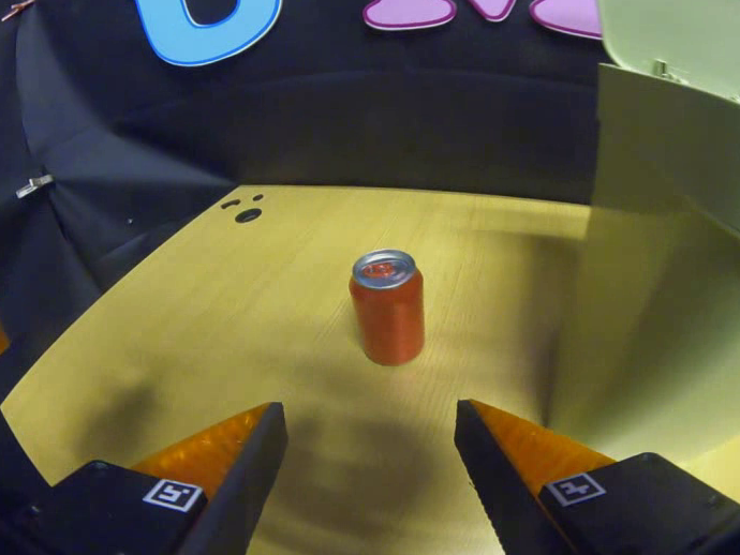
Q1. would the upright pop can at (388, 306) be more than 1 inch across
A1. yes

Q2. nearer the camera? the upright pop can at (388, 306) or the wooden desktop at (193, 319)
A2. upright pop can

